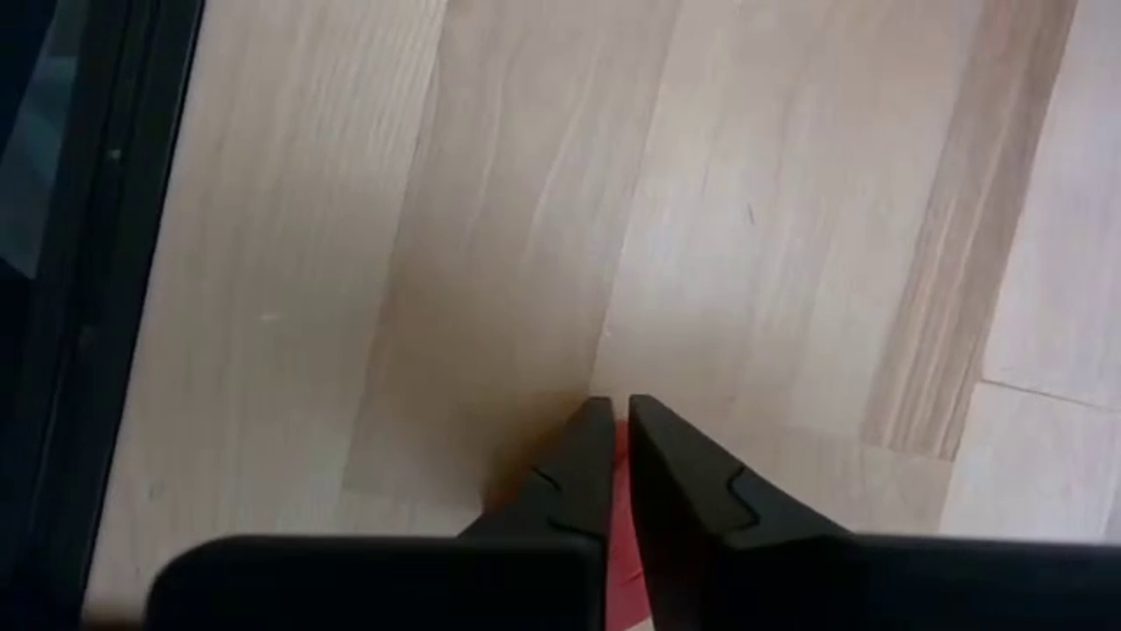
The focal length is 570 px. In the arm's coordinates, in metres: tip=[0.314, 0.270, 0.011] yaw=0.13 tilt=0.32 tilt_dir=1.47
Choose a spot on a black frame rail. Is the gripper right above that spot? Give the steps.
Black frame rail: pixel (72, 263)
Going straight down, the gripper lands at: (607, 402)
Gap right in the image: about -0.102 m
Gap up in the image: about 0.028 m
Image right, in the arm's axes = (cos(yaw), sin(yaw)) = (cos(0.13), sin(0.13)) = (0.992, 0.130)
Image up, in the arm's axes = (-sin(yaw), cos(yaw)) = (-0.130, 0.992)
Move = gap right * image right + gap up * image up = -0.102 * (0.992, 0.130) + 0.028 * (-0.130, 0.992) = (-0.105, 0.015) m
Goal = tip + move = (0.314, 0.270) + (-0.105, 0.015) = (0.209, 0.285) m
Length of the move = sqrt((-0.105)^2 + 0.015^2) = 0.106 m
Lined up (within 0.02 m)? 0.106 >= 0.02, so no
